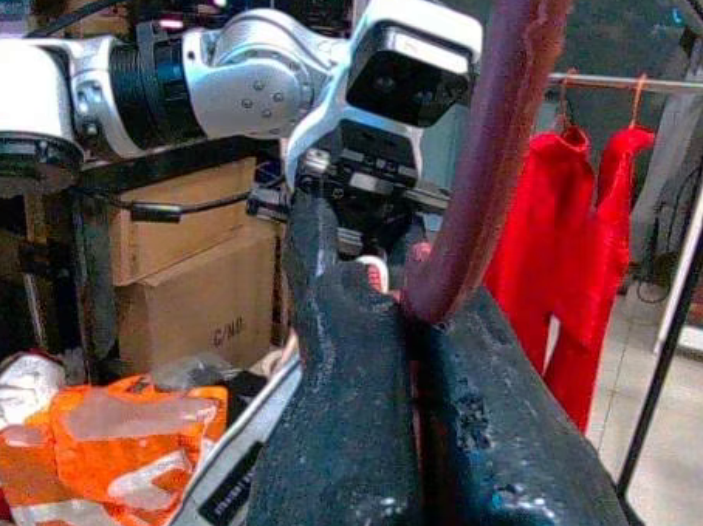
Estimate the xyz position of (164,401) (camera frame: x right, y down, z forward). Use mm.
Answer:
(-315, 233, 1059)

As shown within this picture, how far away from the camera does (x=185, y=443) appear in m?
1.035

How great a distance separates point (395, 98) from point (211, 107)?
0.133 meters

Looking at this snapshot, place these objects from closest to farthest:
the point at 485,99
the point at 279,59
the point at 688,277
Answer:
the point at 485,99 → the point at 279,59 → the point at 688,277

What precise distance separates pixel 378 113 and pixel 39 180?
0.197m

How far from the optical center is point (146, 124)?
1.142ft

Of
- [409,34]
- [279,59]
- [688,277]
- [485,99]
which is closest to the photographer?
[485,99]

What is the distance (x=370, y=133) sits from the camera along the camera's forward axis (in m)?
0.259

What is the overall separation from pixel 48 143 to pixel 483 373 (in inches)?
12.66

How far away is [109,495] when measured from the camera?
99.7cm

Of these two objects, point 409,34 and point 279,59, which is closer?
point 409,34

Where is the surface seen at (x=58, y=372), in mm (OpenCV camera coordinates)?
(-531, 197, 1133)

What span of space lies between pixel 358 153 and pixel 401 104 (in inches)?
1.16

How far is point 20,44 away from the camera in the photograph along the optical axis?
0.333 meters

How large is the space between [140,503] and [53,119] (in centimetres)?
86.0

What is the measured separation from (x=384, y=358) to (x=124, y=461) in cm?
104.9

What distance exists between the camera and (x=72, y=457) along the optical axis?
38.41 inches

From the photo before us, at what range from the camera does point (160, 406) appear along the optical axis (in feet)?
3.452

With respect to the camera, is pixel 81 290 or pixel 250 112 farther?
pixel 81 290

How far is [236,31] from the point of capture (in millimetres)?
335

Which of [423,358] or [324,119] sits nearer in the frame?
[423,358]

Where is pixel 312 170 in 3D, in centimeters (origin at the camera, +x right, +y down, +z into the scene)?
(-1.5, -3.6, 24.4)

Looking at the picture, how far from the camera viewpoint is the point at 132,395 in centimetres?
108.1
